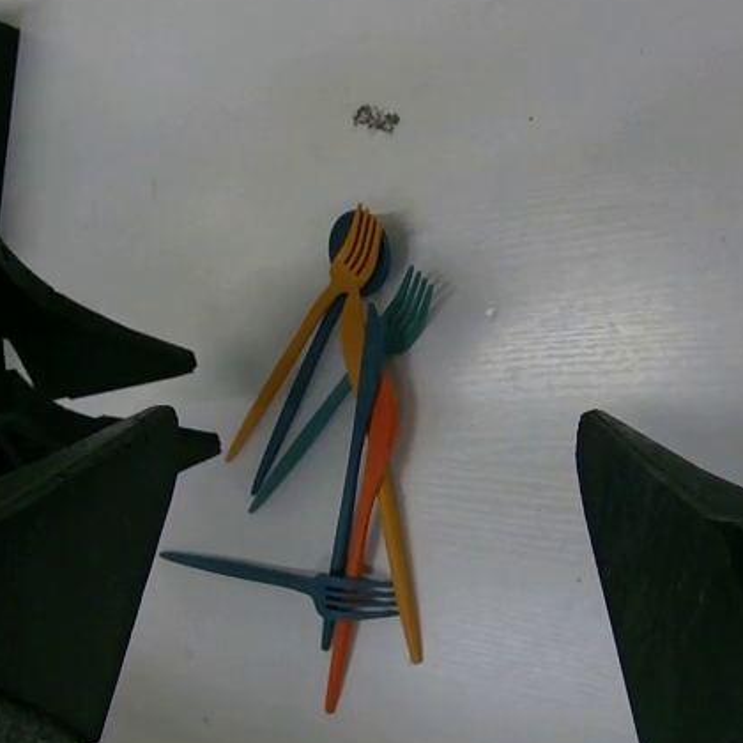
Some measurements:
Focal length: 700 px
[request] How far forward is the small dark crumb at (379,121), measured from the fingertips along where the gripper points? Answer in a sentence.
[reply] In the pointing direction, the distance still to close between the jaws and the small dark crumb at (379,121) is 237 mm.
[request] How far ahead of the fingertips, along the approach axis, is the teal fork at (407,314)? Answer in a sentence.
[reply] In the gripper's forward direction, the gap from the tips to the teal fork at (407,314) measures 150 mm.
